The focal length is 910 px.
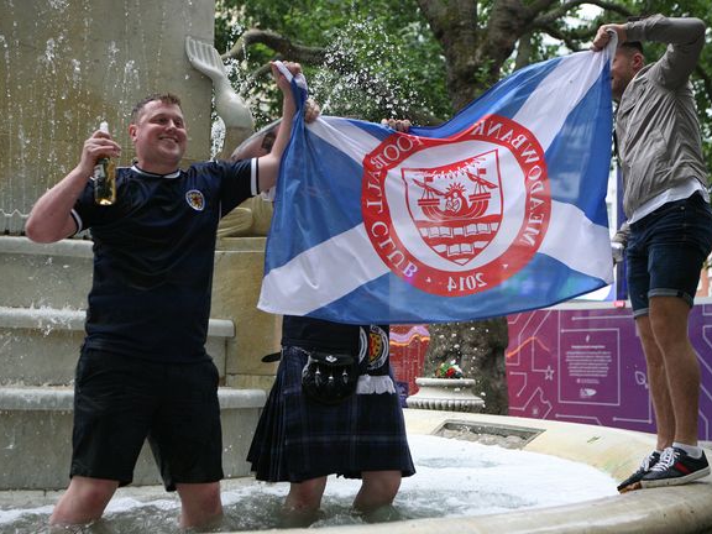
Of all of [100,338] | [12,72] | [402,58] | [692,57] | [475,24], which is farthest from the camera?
[402,58]

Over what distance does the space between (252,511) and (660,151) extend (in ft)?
7.79

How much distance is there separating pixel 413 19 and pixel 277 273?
18.0 metres

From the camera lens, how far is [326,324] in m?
4.08

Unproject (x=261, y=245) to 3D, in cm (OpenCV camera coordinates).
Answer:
(-56, -13, 538)

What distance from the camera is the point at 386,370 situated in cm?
422

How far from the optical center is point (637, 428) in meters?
16.6

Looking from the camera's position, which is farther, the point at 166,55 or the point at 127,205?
the point at 166,55

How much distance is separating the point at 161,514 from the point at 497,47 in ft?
38.2

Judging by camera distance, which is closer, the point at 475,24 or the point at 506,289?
the point at 506,289

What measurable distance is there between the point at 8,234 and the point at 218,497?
2.68 meters

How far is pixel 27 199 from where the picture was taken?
5.48 metres

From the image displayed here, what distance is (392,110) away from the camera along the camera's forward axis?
15781 millimetres

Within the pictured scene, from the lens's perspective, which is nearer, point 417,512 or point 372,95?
point 417,512

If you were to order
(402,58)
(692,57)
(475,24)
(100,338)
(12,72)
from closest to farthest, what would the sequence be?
1. (100,338)
2. (692,57)
3. (12,72)
4. (475,24)
5. (402,58)

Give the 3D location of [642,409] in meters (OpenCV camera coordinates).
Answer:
(5.22, 2.60, 16.42)

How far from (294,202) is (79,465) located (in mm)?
1530

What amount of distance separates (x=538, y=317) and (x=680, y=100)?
1479cm

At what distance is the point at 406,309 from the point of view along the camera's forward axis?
4075 millimetres

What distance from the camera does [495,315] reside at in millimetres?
3999

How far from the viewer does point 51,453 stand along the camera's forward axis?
438cm

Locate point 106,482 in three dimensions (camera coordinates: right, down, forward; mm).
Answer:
(-853, 739, 3113)

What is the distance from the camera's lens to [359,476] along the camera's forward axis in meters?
4.10
